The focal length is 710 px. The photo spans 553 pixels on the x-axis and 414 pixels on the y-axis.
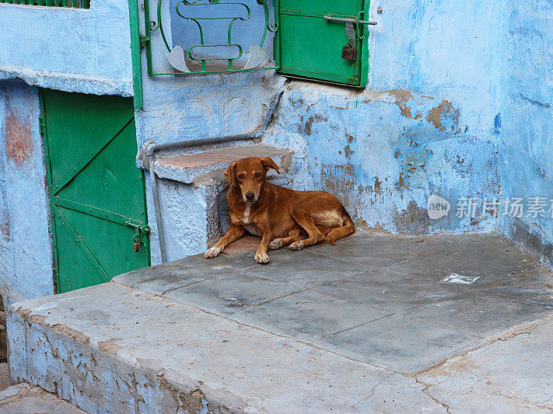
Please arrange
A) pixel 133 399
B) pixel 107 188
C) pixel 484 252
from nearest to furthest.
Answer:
pixel 133 399 → pixel 484 252 → pixel 107 188

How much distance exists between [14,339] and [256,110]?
3449 millimetres

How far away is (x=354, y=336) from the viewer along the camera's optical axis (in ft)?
13.8

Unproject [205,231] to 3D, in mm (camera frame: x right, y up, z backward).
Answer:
(-632, -215, -6352)

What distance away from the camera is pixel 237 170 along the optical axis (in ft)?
19.5

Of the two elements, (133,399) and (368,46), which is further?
(368,46)

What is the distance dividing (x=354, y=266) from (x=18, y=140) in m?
4.80

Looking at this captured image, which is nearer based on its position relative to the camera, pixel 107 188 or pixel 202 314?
pixel 202 314

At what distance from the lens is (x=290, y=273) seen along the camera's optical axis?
17.9 ft

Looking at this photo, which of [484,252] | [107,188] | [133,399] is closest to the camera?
[133,399]

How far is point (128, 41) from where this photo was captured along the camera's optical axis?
6.43 metres

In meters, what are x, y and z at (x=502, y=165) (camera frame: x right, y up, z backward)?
(1.85, 0.34, -5.78)

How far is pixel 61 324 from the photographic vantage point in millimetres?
4610

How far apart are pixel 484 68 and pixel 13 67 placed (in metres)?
5.03

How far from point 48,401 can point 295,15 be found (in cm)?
415

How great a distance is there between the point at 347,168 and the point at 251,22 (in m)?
1.94

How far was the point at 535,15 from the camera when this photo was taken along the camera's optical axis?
17.1 ft

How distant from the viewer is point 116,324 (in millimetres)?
4589

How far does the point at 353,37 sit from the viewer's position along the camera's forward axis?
633 cm

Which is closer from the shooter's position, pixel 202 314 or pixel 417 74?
pixel 202 314

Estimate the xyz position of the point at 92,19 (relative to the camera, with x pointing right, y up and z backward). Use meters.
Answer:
(-1.74, 1.77, -6.75)

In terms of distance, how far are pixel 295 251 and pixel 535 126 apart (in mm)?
2174

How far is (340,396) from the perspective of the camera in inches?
139
